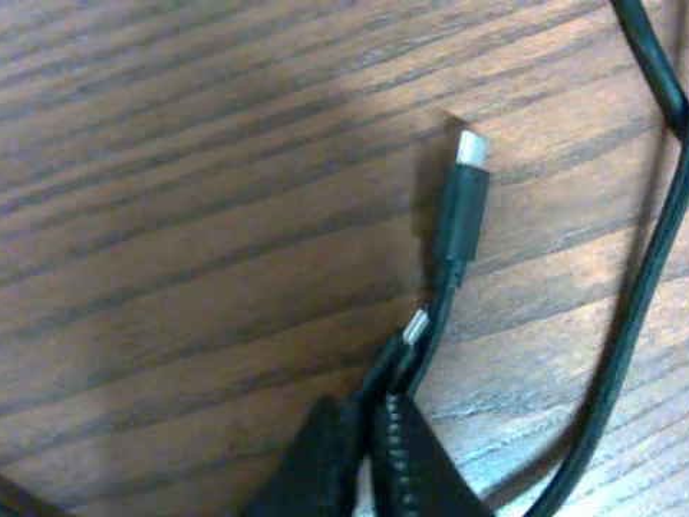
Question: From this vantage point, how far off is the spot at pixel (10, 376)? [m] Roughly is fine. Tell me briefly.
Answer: The z-distance from the camera to the spot at pixel (10, 376) is 0.10 m.

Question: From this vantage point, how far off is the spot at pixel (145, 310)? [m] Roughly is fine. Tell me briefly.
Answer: The z-distance from the camera to the spot at pixel (145, 310) is 0.10 m.

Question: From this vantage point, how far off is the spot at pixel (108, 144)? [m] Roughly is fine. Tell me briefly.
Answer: The z-distance from the camera to the spot at pixel (108, 144) is 0.10 m.

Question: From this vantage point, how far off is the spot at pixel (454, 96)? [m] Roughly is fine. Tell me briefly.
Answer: The z-distance from the camera to the spot at pixel (454, 96) is 0.11 m.

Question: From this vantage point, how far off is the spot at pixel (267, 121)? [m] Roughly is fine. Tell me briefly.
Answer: The z-distance from the camera to the spot at pixel (267, 121) is 0.11 m.

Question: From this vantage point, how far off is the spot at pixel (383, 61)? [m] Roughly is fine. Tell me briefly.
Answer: The z-distance from the camera to the spot at pixel (383, 61) is 0.11 m.

